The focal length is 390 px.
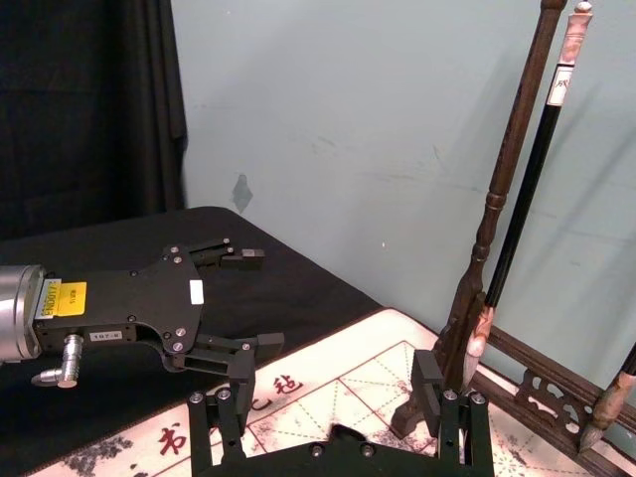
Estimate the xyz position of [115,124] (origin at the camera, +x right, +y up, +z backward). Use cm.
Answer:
(-42.5, 24.3, -82.7)

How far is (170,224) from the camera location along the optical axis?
27.04 inches

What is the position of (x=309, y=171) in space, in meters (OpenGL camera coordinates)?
(-0.009, 0.099, -0.574)

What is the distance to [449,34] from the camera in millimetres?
377

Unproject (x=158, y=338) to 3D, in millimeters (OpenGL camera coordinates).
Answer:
(-101, -64, -252)

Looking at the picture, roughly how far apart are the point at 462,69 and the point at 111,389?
442 mm

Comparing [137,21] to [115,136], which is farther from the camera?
[115,136]

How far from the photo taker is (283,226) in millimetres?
650

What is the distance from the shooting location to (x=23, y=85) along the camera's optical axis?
2.281ft

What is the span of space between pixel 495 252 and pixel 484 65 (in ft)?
0.587

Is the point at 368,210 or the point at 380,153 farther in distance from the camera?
the point at 368,210

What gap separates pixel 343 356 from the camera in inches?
16.20

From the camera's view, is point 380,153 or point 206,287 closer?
point 380,153

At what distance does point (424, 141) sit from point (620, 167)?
0.583ft

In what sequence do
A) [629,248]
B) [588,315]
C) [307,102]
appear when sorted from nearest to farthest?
[629,248] → [588,315] → [307,102]

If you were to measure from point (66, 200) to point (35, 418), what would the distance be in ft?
2.024

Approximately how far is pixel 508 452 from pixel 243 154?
0.573 metres

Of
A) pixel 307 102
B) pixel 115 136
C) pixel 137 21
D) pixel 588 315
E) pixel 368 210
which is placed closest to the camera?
pixel 588 315

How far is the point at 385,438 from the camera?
32.4 centimetres

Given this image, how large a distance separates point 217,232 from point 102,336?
0.443 meters

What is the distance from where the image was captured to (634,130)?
11.31 inches

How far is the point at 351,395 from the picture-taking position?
36.4cm

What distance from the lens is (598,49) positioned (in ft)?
0.961
